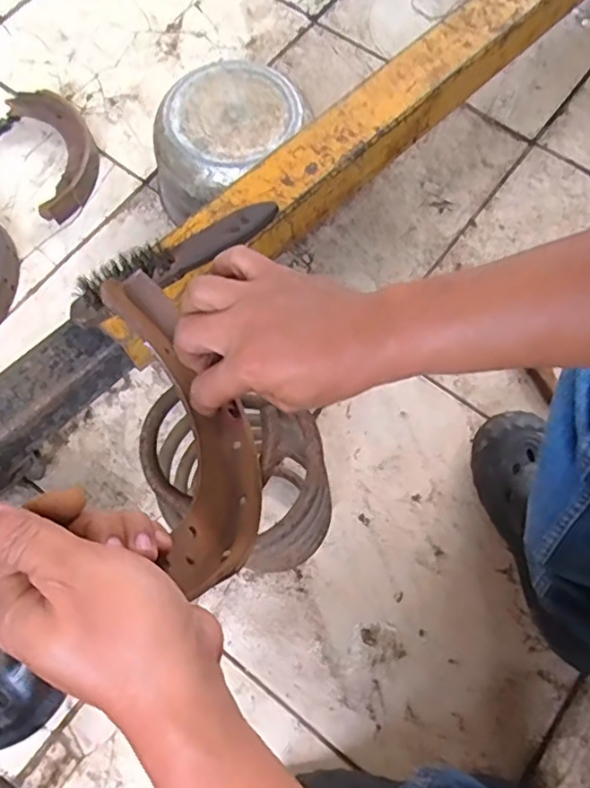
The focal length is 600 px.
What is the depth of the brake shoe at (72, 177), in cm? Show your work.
Edge pixels: (18, 92), (66, 221)
Actual span across the view ≈ 19.7 cm
Span in pixels = √((66 - 18)² + (221 - 92)²) = 138 px
Distance from the camera = focal length · actual span / span in pixels = 600 · 19.7 / 138 = 85.7 cm
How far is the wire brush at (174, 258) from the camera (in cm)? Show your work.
Edge pixels: (70, 315), (274, 201)
Actual span across the view ≈ 23.5 cm
Span in pixels = √((274 - 70)² + (315 - 201)²) = 234 px
Distance from the camera = focal length · actual span / span in pixels = 600 · 23.5 / 234 = 60.3 cm
